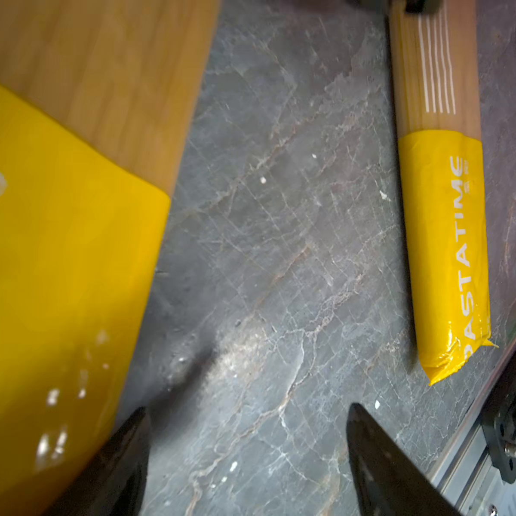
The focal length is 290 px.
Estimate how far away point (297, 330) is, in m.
0.154
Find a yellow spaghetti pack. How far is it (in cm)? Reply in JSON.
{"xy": [442, 165], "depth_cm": 18.5}
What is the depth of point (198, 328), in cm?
12.6
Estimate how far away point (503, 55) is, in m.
0.299
